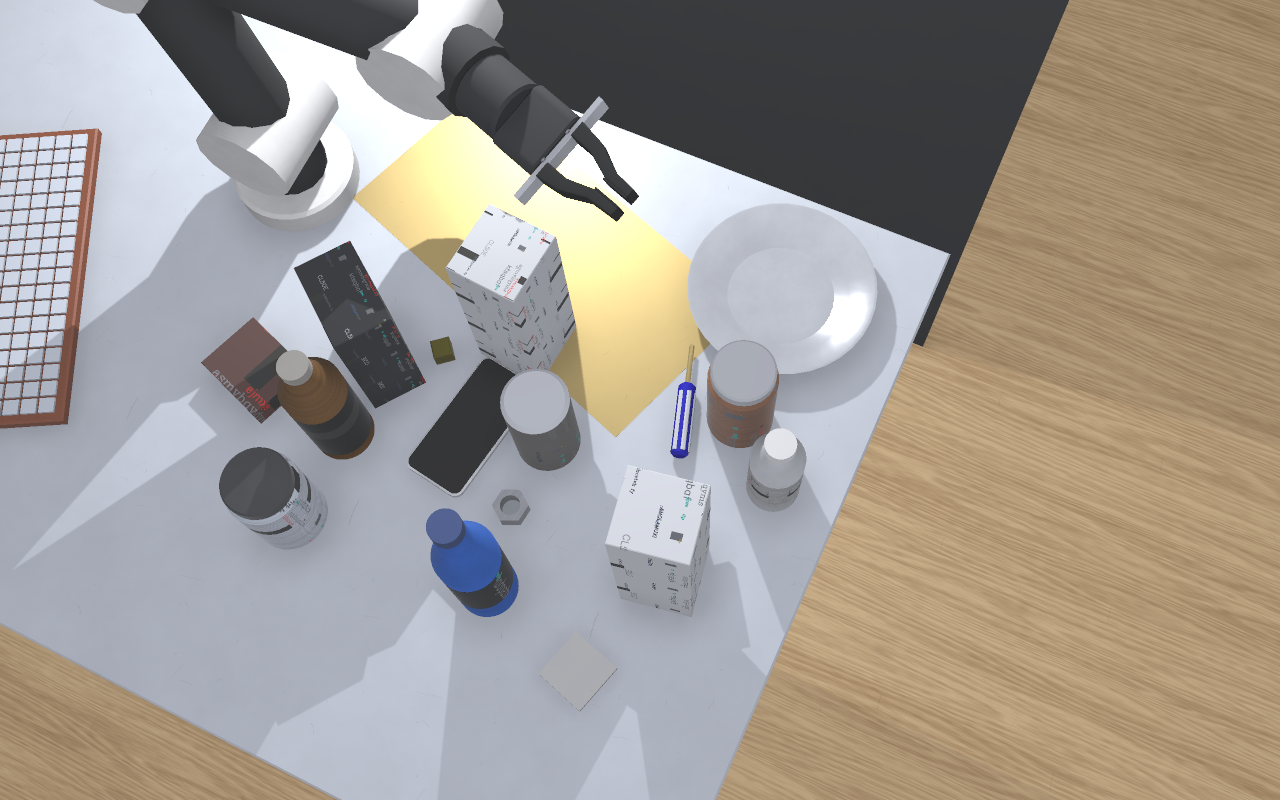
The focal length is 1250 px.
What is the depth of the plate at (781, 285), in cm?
132.3
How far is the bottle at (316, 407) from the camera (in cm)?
117.2
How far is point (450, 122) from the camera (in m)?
1.431
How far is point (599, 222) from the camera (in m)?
1.376
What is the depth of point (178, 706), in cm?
120.8
